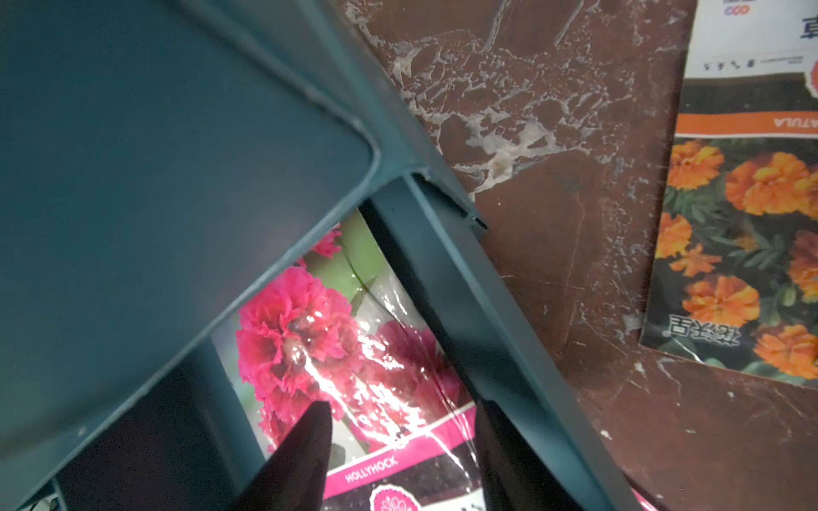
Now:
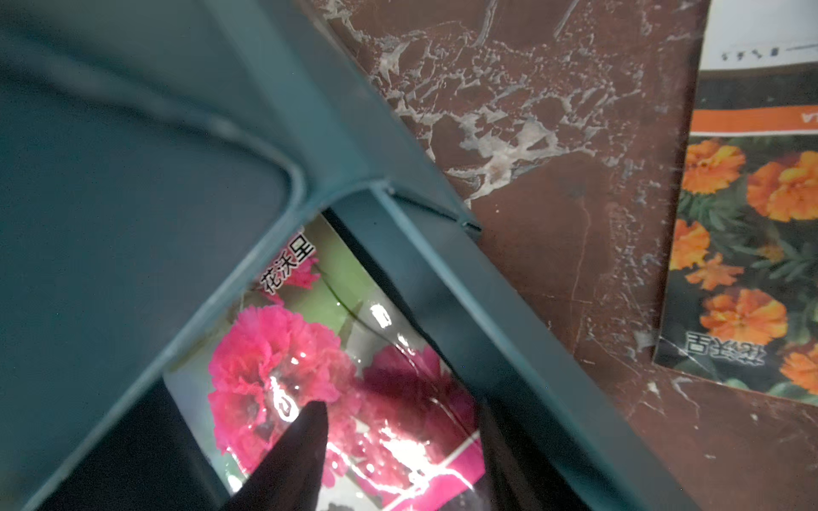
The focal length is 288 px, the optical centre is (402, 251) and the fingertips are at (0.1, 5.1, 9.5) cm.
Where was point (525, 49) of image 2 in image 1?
[527, 56]
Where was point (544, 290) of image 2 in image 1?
[541, 277]
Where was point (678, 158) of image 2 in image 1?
[664, 157]
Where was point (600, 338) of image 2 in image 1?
[592, 321]
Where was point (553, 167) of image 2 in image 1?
[551, 163]
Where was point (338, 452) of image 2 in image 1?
[338, 400]
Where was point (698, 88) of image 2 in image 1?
[683, 94]
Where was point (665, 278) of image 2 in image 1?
[651, 266]
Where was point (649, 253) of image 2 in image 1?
[638, 243]
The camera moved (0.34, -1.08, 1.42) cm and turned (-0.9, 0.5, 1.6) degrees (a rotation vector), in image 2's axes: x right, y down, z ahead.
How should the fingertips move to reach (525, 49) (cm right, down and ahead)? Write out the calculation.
Same point in image 1: (527, 56)
Lens distortion: small
With the camera's turn undone = (527, 56) rotated by (0.9, -0.5, -1.6) degrees = (520, 47)
Shift in x = 520 - 525 = -5 px, too small to triangulate
Estimated depth ≈ 16.3 cm
Right of the camera ≈ 7.0 cm
Down from the camera ≈ -10.7 cm
From the fingertips = (right, down, depth) - fingertips = (7.0, -10.7, 16.3) - (0.1, 5.1, 9.5) = (6.9, -15.8, 6.8) cm
Between the fingers? no
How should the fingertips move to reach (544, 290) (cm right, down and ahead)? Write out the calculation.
Same point in image 1: (541, 277)
Lens distortion: small
With the camera's turn undone = (541, 277) rotated by (0.9, -0.5, -1.6) degrees = (538, 269)
Shift in y = 269 - 290 = -21 px
Pixels from centre = 269 - 251 = 18 px
Depth = (focal length × move down - pixels from centre × move ahead) / shift = (288 × (-1.08) - 18 × 1.42) / (-21) = (-311.04 - 25.56) / (-21) = -336.6 / (-21) = 16.0 cm
Right of the camera ≈ 7.9 cm
Down from the camera ≈ 2.0 cm
From the fingertips = (right, down, depth) - fingertips = (7.9, 2.0, 16.0) - (0.1, 5.1, 9.5) = (7.8, -3.1, 6.5) cm
Between the fingers? no
